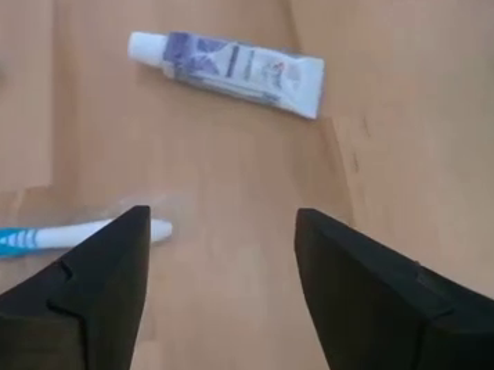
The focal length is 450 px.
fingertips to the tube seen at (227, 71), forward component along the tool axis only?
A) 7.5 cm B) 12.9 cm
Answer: B
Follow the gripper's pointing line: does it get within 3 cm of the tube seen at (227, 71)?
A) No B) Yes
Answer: B
